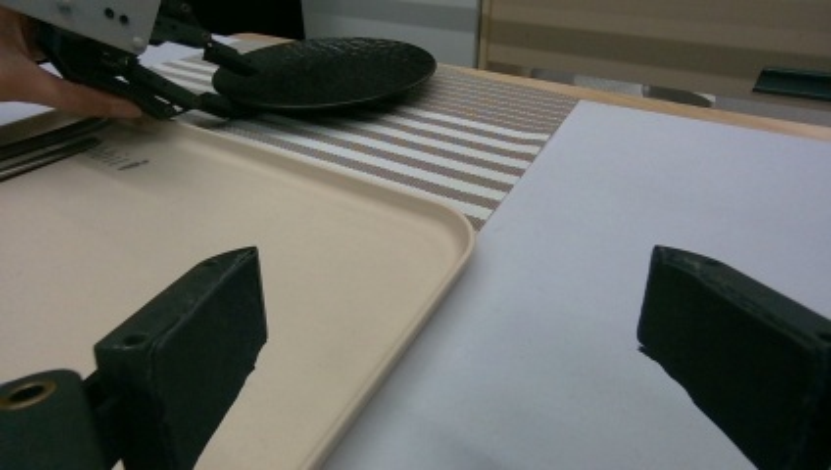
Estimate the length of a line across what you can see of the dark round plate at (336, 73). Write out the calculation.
Actual size ≈ 20.2 cm
Edges: (212, 81), (435, 66)
Size in pixels = √((435 − 212)² + (81 − 66)²) = 224 px
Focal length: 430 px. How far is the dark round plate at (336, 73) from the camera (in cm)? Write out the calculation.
Distance = focal length × actual size / size in pixels = 430 × 20.2 / 224 = 38.8 cm
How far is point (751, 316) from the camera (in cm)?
7.1
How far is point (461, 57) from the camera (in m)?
1.480
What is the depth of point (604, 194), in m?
0.264
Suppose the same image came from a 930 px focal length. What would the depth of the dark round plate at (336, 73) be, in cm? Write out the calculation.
Distance = focal length × actual size / size in pixels = 930 × 20.2 / 224 = 83.9 cm
